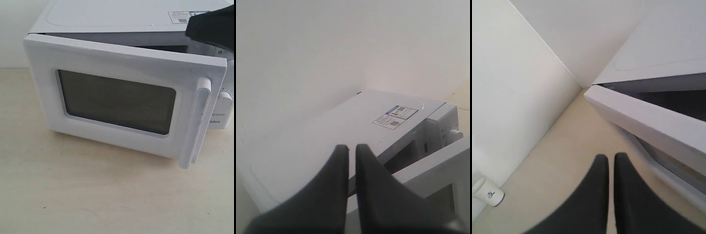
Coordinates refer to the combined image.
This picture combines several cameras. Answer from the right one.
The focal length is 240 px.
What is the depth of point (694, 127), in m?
0.227
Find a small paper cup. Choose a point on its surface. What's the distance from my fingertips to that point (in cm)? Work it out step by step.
Where the fingertips would meet: at (608, 170), depth ≈ 12.0 cm
Small paper cup: at (487, 191), depth ≈ 77.0 cm
Ahead = object depth - fingertip depth = 77.0 - 12.0 = 65.0 cm
Right of the fingertips ≈ -38.6 cm
Down from the fingertips ≈ 23.6 cm
Straight-line distance = sqrt(ahead^2 + right^2 + down^2) = sqrt(65.0^2 + (-38.6)^2 + 23.6^2) = 79.2 cm
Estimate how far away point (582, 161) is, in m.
0.731
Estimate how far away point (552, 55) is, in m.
0.985
